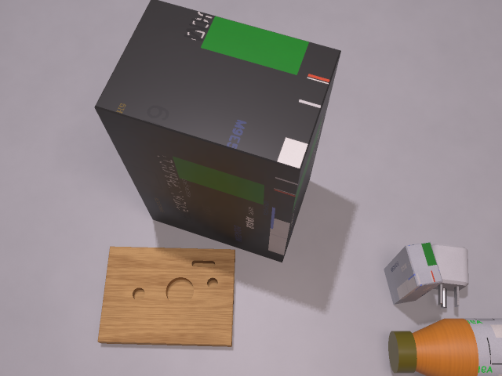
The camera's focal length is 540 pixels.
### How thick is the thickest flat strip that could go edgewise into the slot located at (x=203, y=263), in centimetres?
0.5

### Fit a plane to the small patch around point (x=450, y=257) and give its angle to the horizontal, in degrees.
0

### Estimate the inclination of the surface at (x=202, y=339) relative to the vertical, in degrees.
89

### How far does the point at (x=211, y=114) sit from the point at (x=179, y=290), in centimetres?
19.6

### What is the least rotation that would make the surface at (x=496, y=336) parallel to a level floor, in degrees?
20

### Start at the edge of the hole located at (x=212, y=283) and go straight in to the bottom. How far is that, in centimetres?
1.0

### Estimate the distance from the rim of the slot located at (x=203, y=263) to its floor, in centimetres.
0.9

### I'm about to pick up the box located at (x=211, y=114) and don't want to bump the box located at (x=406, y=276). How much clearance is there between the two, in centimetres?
8.1

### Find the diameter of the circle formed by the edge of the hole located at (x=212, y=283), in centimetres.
0.9

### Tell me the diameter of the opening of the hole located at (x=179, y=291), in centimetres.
2.2

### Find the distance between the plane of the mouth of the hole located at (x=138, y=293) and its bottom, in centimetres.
0.8

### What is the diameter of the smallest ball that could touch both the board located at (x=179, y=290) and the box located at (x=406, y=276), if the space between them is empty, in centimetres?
12.3

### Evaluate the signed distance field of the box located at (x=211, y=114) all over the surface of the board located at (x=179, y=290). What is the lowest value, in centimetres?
0.4

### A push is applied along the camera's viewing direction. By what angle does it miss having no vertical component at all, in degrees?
68

